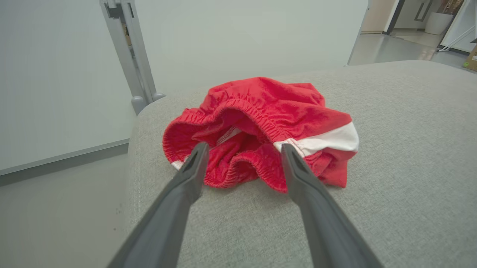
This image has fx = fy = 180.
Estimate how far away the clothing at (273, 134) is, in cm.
18.5
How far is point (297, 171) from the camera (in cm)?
8.6
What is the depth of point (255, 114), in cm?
17.1
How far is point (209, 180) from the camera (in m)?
0.197
